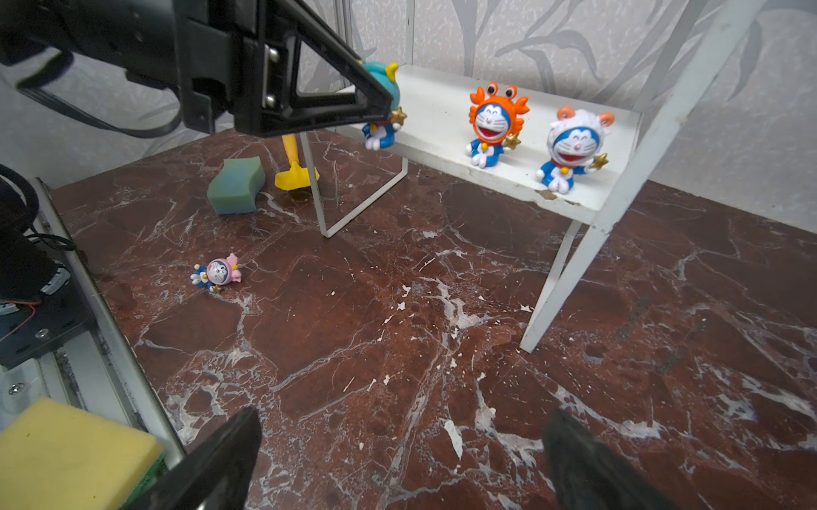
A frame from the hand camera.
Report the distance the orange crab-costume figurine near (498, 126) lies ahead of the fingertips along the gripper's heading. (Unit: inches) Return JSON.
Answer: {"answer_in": 5.8}
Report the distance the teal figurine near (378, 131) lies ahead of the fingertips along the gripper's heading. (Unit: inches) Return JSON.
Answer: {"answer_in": 5.8}
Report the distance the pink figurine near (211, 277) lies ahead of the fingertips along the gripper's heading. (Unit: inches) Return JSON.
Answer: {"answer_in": 9.0}
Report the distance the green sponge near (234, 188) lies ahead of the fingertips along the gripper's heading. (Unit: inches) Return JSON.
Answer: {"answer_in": 14.6}
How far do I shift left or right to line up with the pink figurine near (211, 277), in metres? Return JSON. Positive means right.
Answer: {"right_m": -0.213}
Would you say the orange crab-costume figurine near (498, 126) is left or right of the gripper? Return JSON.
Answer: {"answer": "right"}
